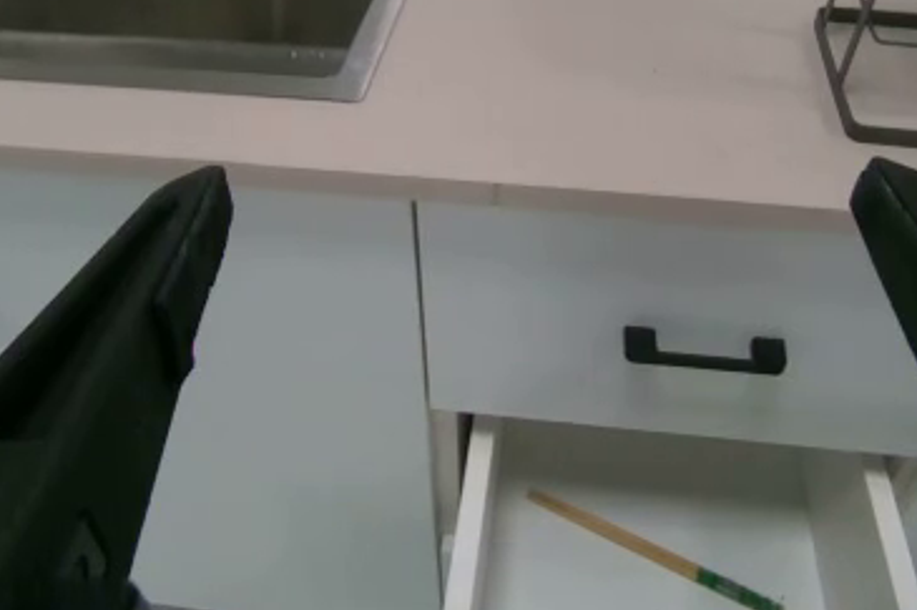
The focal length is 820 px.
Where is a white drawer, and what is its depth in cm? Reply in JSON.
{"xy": [780, 515], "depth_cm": 73.8}
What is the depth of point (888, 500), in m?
0.612
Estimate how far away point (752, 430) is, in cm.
59.1
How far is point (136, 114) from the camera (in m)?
0.487
